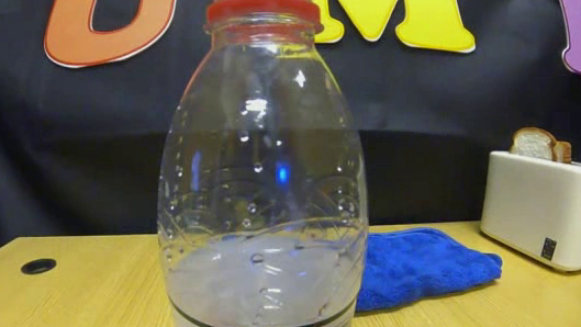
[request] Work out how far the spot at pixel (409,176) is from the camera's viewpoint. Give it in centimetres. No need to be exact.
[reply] 55 centimetres
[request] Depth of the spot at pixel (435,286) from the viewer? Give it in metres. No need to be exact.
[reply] 0.29 metres
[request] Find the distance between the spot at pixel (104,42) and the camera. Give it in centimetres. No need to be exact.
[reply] 51 centimetres
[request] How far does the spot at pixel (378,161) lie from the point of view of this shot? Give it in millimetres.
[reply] 542 millimetres
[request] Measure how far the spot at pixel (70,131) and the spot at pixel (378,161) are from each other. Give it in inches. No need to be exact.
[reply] 20 inches
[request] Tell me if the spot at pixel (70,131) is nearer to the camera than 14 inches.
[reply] no
